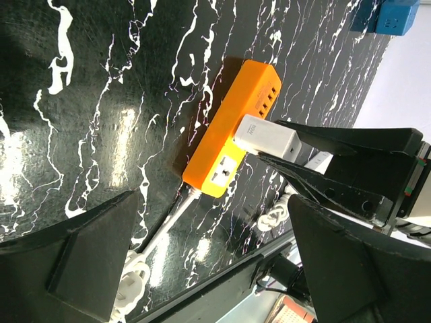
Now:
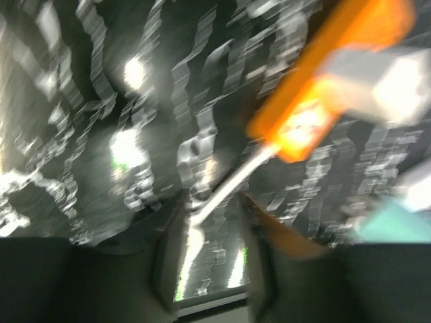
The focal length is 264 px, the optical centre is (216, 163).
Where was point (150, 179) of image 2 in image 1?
hidden
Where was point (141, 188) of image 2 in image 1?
hidden
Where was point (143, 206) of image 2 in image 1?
hidden
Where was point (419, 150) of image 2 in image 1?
[301, 156]
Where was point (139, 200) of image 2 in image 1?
hidden
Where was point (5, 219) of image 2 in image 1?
out of view
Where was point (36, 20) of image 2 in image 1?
out of view
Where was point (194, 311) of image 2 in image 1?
out of view
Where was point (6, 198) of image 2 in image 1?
out of view
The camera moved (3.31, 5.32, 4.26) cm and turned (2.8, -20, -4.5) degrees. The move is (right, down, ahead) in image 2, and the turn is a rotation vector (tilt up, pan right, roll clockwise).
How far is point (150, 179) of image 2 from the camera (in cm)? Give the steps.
Same point in image 1: hidden, so can't triangulate
Depth by eye ≈ 21.6 cm
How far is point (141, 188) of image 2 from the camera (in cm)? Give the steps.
Same point in image 1: hidden, so can't triangulate
Depth by eye ≈ 21.6 cm
